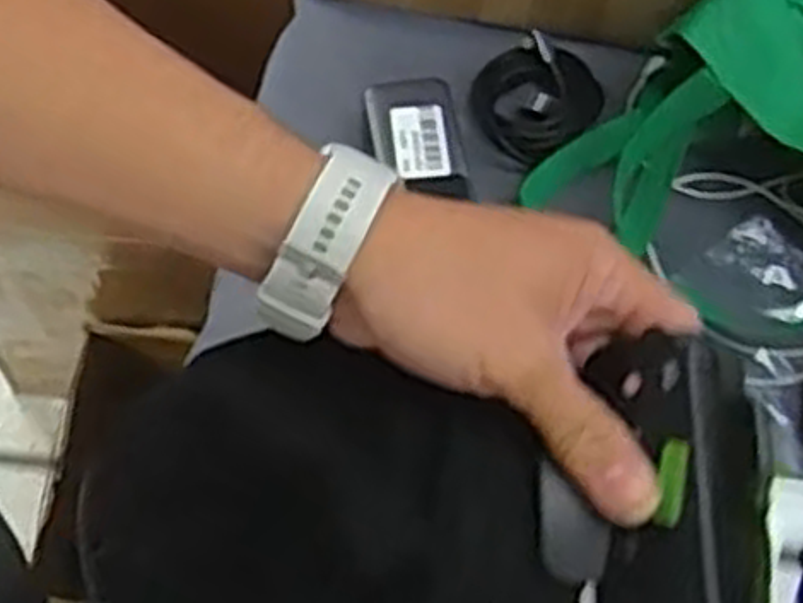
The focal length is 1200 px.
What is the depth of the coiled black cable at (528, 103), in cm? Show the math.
Opposite edges: (482, 135), (585, 61)
Physical size ≈ 8.1 cm
Size in the image = √((585 - 482)² + (135 - 61)²) = 127 px
Distance = focal length × physical size / size in the image = 1200 × 8.1 / 127 = 76.5 cm
